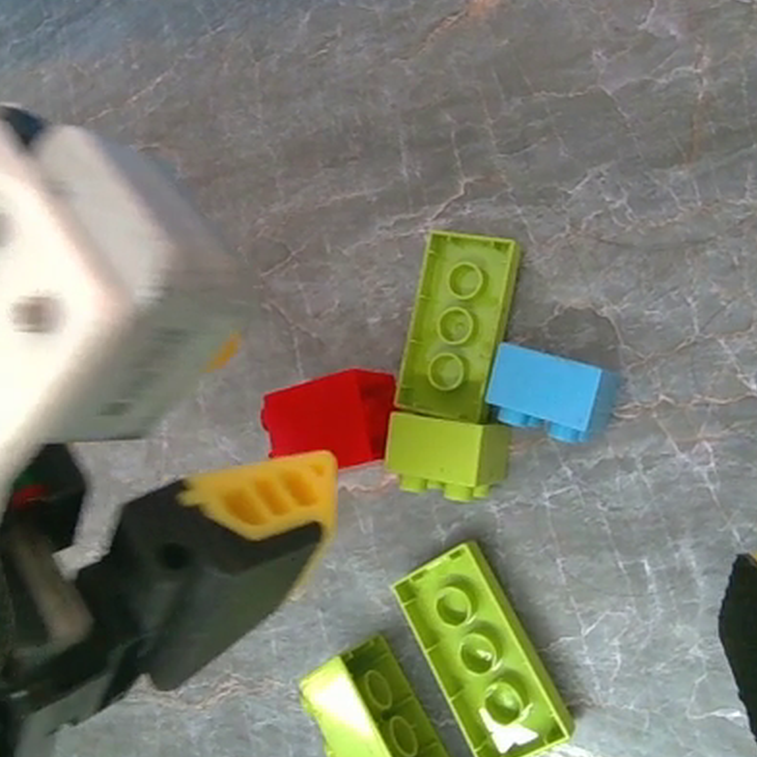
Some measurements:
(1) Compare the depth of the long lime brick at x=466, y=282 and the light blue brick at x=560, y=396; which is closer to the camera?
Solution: the light blue brick
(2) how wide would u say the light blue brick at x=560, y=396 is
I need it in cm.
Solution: 2.2 cm
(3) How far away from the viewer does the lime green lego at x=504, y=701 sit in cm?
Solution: 23.8 cm
